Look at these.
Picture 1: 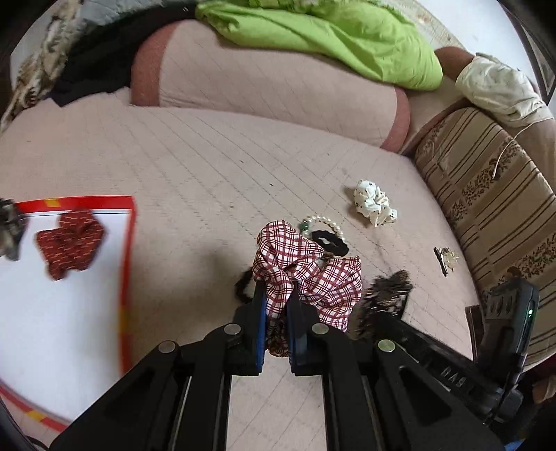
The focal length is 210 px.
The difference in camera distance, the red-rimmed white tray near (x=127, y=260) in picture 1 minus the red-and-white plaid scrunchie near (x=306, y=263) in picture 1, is 62 millimetres.
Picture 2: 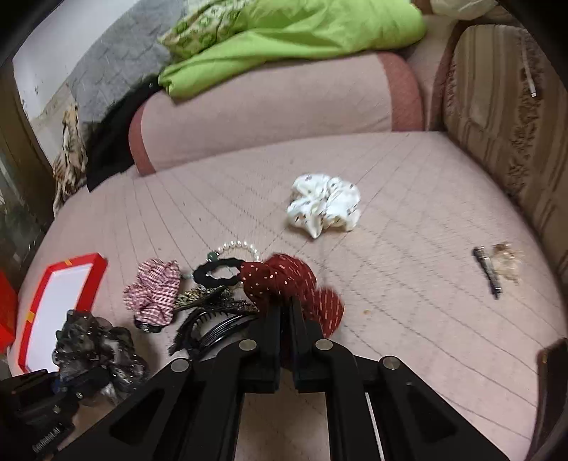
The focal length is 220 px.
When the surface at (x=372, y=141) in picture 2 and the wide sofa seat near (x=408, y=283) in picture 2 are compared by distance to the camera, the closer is the wide sofa seat near (x=408, y=283) in picture 2.
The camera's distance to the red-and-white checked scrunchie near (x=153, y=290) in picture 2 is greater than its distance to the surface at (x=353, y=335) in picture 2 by 32 millimetres.
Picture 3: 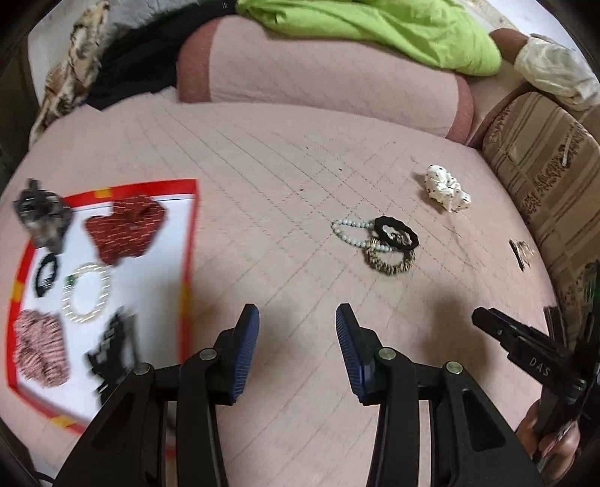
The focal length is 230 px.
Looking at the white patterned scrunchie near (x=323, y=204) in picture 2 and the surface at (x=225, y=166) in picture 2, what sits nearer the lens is the white patterned scrunchie near (x=323, y=204) in picture 2.
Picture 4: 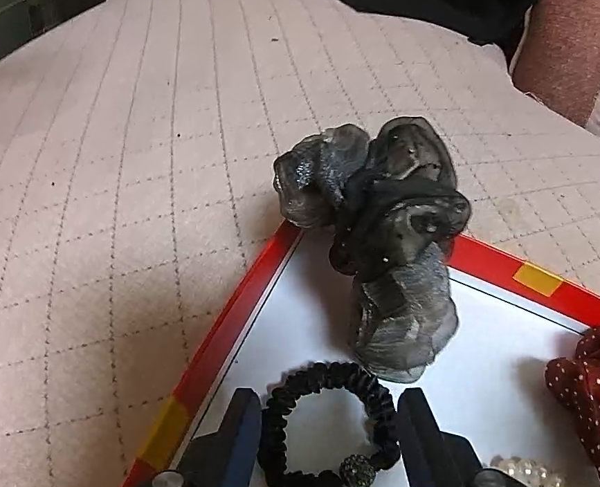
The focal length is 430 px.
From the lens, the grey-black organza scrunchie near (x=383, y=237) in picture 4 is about 121 millimetres away.
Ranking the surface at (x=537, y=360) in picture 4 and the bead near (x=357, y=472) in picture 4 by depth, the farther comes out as the surface at (x=537, y=360) in picture 4.
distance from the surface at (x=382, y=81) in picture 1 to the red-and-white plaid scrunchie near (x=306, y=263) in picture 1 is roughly 608 millimetres
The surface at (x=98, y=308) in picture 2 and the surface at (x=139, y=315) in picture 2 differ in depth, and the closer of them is the surface at (x=139, y=315) in picture 2.
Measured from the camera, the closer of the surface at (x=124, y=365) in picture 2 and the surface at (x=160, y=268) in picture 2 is the surface at (x=124, y=365) in picture 2.
